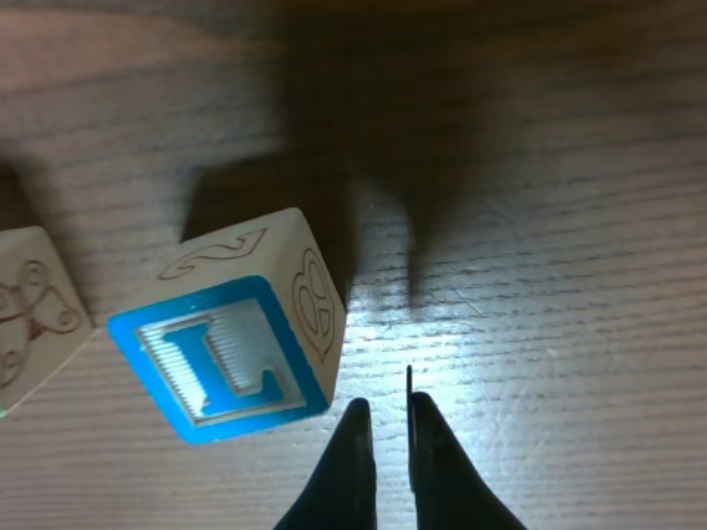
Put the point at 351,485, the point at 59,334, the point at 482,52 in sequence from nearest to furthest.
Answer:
the point at 351,485
the point at 482,52
the point at 59,334

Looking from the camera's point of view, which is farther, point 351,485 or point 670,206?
point 670,206

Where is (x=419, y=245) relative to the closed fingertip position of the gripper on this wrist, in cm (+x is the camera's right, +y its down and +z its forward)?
(0.9, -3.9, 0.7)

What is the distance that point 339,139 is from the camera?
9.4 centimetres

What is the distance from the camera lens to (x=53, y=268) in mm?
109

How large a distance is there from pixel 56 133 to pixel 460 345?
98 mm

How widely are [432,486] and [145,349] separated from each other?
51 millimetres

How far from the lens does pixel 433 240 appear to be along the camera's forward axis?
0.333 ft

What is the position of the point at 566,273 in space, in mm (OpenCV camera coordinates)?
(47, 2, 102)

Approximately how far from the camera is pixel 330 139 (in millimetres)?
94

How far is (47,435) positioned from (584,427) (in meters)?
0.15

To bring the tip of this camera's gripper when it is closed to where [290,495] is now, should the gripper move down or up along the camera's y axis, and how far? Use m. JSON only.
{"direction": "down", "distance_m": 0.033}

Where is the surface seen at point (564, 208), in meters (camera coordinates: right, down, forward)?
(0.043, -0.012, 0.095)

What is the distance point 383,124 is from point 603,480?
113 millimetres

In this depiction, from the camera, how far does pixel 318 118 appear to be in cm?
9.2

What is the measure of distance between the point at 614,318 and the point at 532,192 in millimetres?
37

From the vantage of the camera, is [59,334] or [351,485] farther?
[59,334]

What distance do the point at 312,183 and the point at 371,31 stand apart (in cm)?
3.1

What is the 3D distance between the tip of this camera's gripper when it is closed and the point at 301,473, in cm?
5.2

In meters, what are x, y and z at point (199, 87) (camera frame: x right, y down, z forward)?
(-0.029, -0.034, 0.092)

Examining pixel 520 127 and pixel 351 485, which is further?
pixel 520 127

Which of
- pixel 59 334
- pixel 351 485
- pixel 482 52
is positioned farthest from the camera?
pixel 59 334

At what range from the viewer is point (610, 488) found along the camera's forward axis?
0.423ft

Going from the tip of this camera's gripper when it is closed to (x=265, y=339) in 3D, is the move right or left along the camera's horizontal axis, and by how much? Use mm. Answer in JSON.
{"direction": "left", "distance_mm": 19}

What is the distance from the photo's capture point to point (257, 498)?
142 mm

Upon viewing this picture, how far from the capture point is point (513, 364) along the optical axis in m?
0.11

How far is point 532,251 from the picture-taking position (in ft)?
0.33
